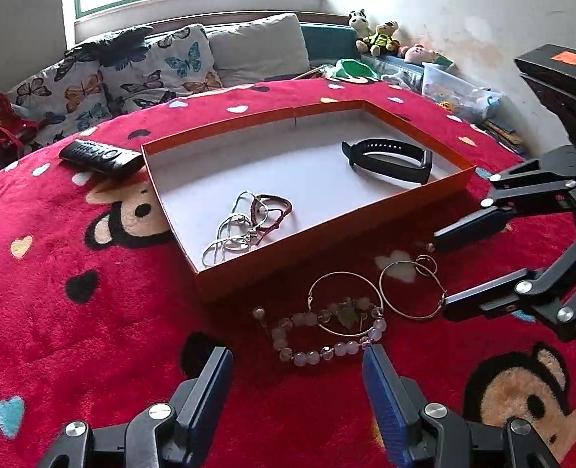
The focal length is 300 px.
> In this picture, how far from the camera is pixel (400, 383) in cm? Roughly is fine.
8
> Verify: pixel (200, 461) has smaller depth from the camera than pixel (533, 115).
yes
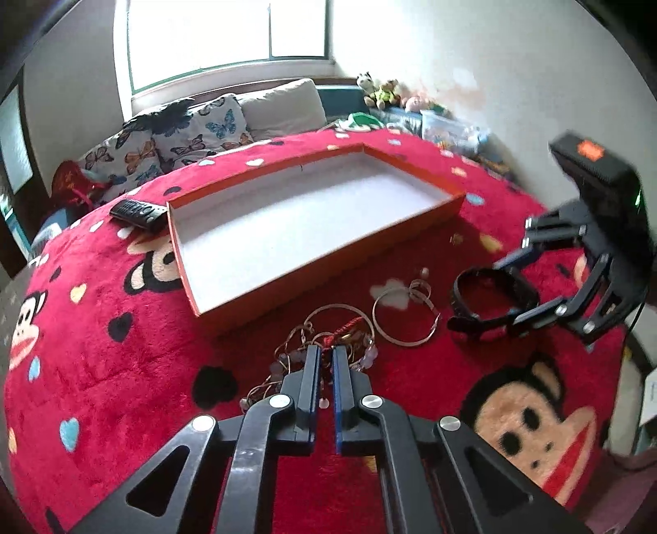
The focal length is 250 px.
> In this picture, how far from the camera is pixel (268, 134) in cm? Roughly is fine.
144
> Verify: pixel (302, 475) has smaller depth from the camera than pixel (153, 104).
yes
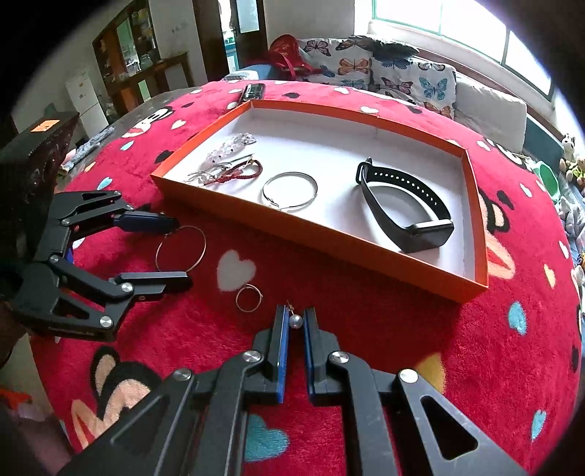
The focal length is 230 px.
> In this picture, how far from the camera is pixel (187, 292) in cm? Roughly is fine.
15
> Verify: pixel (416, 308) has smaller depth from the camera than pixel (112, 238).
yes
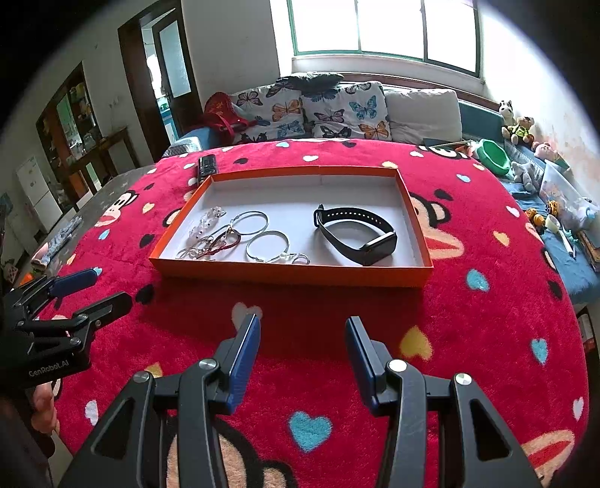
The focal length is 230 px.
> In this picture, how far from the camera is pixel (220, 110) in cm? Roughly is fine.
135
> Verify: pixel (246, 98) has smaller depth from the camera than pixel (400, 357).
no
